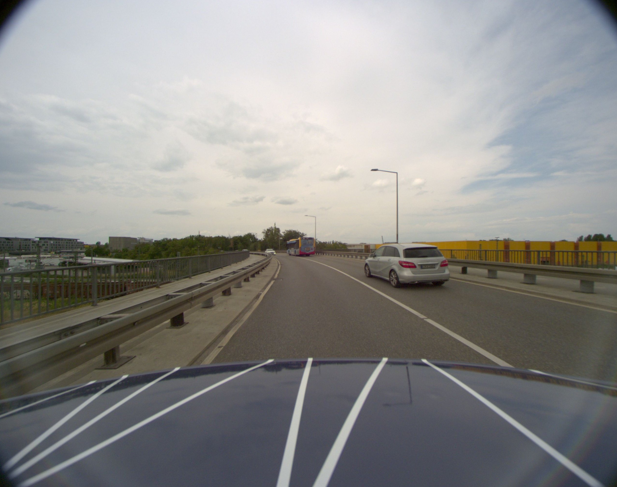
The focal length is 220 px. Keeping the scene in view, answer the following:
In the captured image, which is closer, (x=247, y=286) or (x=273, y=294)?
(x=273, y=294)

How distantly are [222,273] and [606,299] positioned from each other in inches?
575

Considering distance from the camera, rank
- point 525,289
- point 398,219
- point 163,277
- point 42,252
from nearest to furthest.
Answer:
point 525,289 → point 163,277 → point 398,219 → point 42,252

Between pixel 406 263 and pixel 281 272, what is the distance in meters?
8.99

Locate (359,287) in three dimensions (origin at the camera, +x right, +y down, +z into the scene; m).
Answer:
(2.00, 1.73, 8.63)

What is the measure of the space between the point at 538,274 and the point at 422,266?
3.53 meters

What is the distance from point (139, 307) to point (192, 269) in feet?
15.1

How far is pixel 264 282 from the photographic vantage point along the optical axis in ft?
33.1

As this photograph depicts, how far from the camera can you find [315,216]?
5094 cm

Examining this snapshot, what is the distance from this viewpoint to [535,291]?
637 cm

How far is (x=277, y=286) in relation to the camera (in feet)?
31.4

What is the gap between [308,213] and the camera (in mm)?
48267

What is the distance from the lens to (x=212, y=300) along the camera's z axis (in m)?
5.00

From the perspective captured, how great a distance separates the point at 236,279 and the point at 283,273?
6007mm

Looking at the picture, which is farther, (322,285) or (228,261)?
(228,261)

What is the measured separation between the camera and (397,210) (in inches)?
840

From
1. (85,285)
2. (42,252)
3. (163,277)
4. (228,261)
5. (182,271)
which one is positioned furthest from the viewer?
(42,252)

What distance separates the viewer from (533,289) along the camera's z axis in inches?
259

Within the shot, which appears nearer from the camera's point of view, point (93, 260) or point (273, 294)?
point (273, 294)

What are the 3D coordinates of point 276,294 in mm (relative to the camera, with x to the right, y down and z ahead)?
(-1129, 1844, 7913)

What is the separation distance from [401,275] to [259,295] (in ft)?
15.7

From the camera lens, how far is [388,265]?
7.88 metres

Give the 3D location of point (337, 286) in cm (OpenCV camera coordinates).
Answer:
(117, 177, 894)
